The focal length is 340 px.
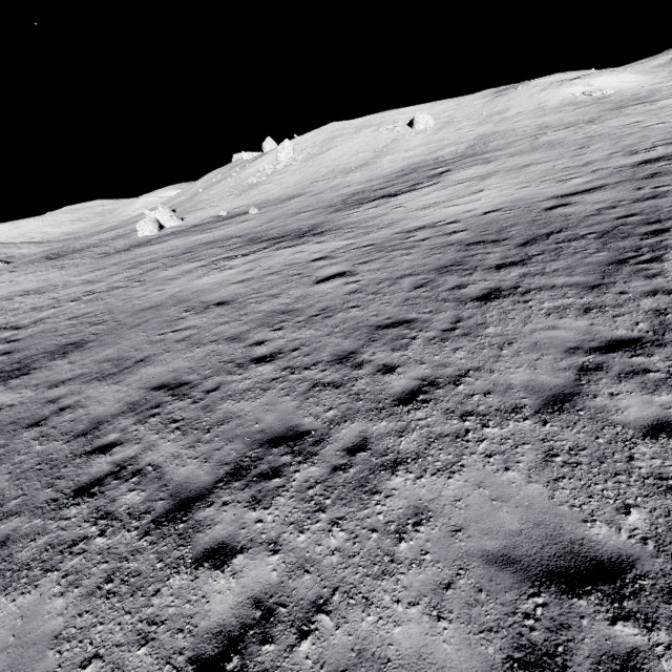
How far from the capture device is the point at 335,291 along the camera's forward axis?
37.8 feet

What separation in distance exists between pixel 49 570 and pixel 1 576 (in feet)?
2.55

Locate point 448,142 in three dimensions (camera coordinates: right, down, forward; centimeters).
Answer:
(1475, -2531, 4391)

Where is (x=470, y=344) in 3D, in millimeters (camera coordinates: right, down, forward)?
(2736, 181, 6812)

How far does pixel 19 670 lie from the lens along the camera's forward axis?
3590mm

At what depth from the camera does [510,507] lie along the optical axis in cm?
383

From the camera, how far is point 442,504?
405 centimetres

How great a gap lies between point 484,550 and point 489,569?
0.60 feet

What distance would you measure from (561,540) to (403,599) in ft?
5.61

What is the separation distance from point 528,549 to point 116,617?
460 centimetres

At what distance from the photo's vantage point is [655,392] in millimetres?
4723

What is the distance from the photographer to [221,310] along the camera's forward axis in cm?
1271

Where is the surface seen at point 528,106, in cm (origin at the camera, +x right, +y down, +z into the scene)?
(2756, -3282, 4806)

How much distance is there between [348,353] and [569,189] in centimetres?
1515

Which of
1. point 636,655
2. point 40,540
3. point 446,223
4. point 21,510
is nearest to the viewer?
point 636,655

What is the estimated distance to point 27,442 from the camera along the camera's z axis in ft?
25.2

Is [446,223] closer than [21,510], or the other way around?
[21,510]

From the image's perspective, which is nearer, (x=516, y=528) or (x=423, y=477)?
(x=516, y=528)

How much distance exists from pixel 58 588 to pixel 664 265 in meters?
12.6

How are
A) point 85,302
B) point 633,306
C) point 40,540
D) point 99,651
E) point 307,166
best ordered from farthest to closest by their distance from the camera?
point 307,166 → point 85,302 → point 633,306 → point 40,540 → point 99,651

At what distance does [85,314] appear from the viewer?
1731 cm

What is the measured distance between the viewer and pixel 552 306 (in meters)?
7.34

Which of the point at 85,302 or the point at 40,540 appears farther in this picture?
the point at 85,302
